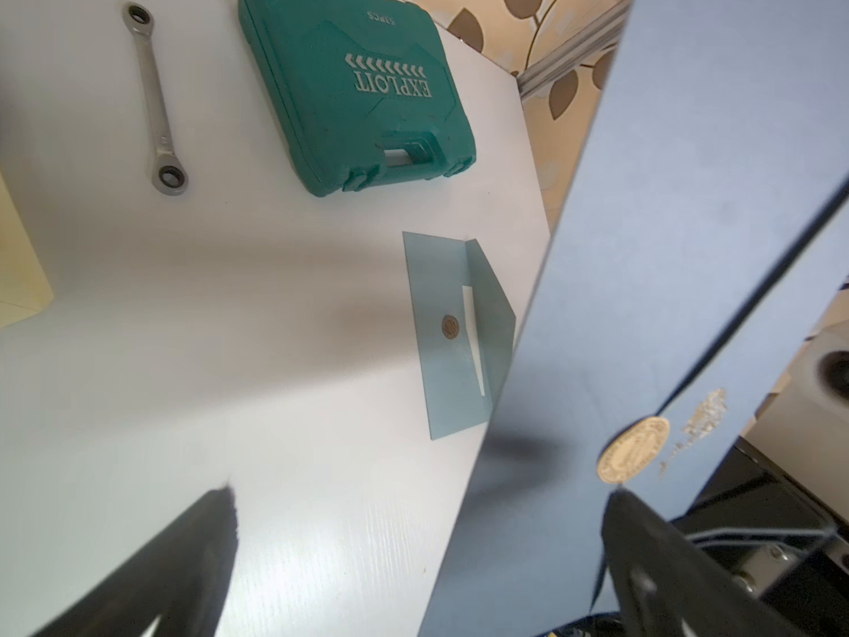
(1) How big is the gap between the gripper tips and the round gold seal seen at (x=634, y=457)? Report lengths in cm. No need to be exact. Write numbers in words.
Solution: Seven centimetres
